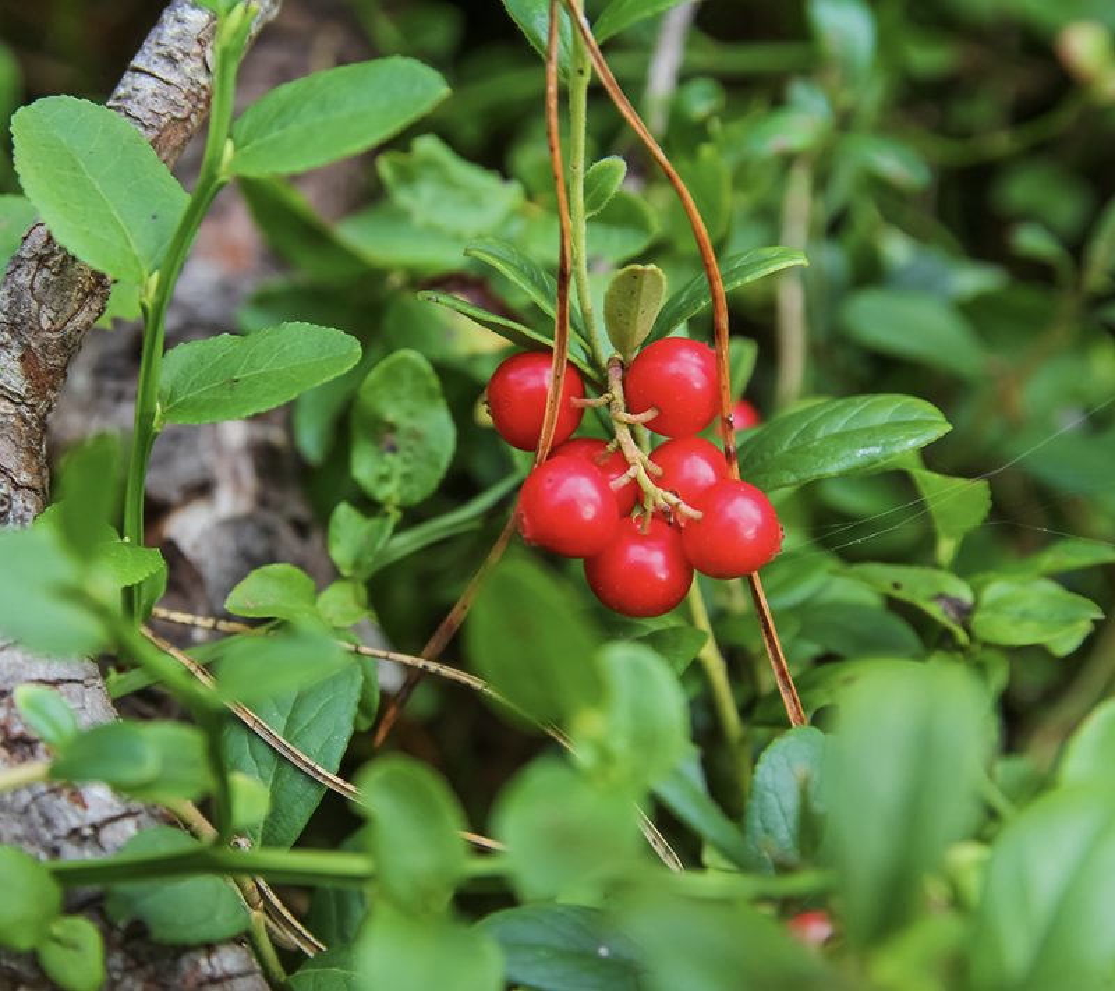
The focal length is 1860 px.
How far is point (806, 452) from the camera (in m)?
0.15
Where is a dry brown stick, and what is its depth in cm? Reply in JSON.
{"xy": [424, 668], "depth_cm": 16.0}
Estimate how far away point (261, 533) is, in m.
0.19
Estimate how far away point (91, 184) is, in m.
0.14
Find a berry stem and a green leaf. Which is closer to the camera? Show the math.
Berry stem: pixel (636, 453), depth ≈ 14.4 cm
Green leaf: pixel (903, 789), depth ≈ 10.8 cm
Comparison: 10.8 < 14.4
Answer: green leaf
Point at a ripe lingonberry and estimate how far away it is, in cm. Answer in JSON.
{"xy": [640, 569], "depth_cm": 14.4}
